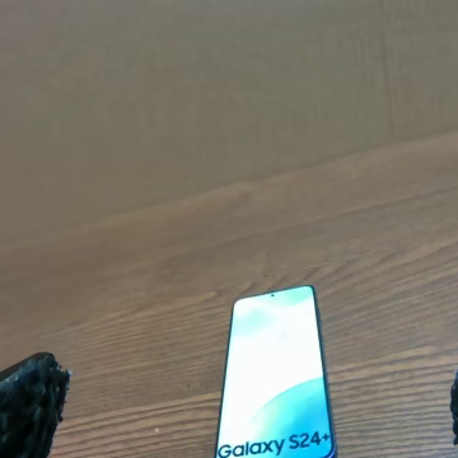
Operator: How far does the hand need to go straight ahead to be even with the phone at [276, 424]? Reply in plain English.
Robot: The forward distance from the fingertips along the gripper's pointing direction to the phone at [276, 424] is 10.8 centimeters.
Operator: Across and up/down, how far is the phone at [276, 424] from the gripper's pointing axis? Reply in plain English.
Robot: The alignment correction needed for the phone at [276, 424] in the gripper's frame is 0.8 centimeters to the right and 15.1 centimeters down.
